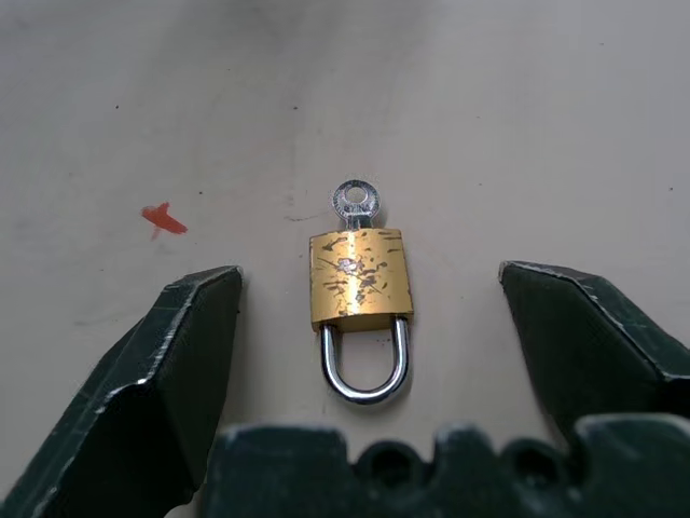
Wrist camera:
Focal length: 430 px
<question>Report the depth value at pixel x=605, y=289. Measure in meters.</question>
<answer>0.071 meters</answer>
<question>In this picture, how far from the camera is the brass padlock at pixel x=361, y=278 in meters?</question>
<answer>0.097 meters</answer>
<question>hey which is further back, pixel x=518, y=218 or pixel x=367, y=31</question>
<answer>Pixel x=367, y=31</answer>
<question>How far is pixel x=418, y=344 from me, looking through this camera in meters?</question>
<answer>0.098 meters</answer>
<question>Distance of pixel x=129, y=225 from the lens in meters?</question>
<answer>0.119 meters</answer>
